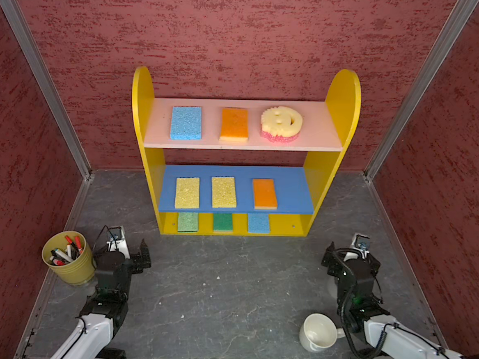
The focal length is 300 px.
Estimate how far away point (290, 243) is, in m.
1.031
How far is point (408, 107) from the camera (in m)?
1.016
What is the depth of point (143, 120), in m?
0.804
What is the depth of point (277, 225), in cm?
105.5
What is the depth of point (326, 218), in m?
1.105
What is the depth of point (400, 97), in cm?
101.9
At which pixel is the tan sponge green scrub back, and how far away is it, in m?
(223, 222), 1.044 m
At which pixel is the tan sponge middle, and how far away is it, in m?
(264, 191), 0.970 m
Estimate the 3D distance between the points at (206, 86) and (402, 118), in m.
0.703
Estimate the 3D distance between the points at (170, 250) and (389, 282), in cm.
70.8
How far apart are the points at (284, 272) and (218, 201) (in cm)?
31.3
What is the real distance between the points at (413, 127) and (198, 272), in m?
0.885
